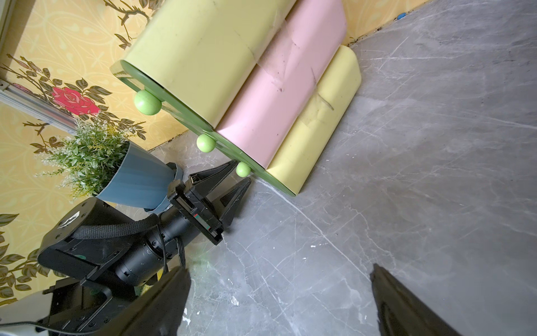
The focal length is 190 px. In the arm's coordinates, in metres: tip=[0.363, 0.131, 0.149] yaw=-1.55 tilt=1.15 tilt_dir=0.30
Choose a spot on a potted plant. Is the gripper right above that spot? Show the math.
Potted plant: at (140, 180)
Spot straight below the gripper: (349, 294)
Gap right in the image ≈ -0.383 m
Gap up in the image ≈ 0.203 m
Image right, in the arm's axes = (cos(yaw), sin(yaw)) = (cos(-1.55), sin(-1.55)) = (0.021, -1.000)
Image up, in the arm's axes = (-sin(yaw), cos(yaw)) = (1.000, 0.021)
Move = gap right × image right + gap up × image up = -0.383 × (0.021, -1.000) + 0.203 × (1.000, 0.021) = (0.195, 0.387) m
Target = tip + move = (0.363, 0.131) + (0.195, 0.387) = (0.558, 0.518) m
Distance to move = √(0.195² + 0.387²) = 0.433 m
Lined up (within 0.02 m)? 0.433 ≥ 0.02, so no
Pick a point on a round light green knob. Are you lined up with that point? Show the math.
Round light green knob: at (148, 104)
Spot straight below the gripper: (349, 294)
Gap right in the image ≈ -0.119 m
Gap up in the image ≈ 0.148 m
Image right, in the arm's axes = (cos(yaw), sin(yaw)) = (cos(-1.55), sin(-1.55)) = (0.021, -1.000)
Image up, in the arm's axes = (-sin(yaw), cos(yaw)) = (1.000, 0.021)
Move = gap right × image right + gap up × image up = -0.119 × (0.021, -1.000) + 0.148 × (1.000, 0.021) = (0.146, 0.122) m
Target = tip + move = (0.363, 0.131) + (0.146, 0.122) = (0.509, 0.253) m
Distance to move = √(0.146² + 0.122²) = 0.190 m
Lined up (within 0.02 m)? 0.190 ≥ 0.02, so no
